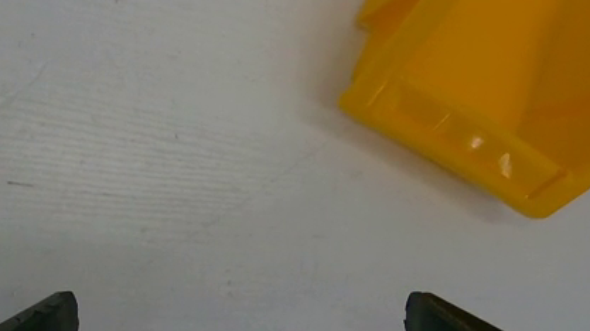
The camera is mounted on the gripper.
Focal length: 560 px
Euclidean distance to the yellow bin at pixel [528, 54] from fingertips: 0.234 m
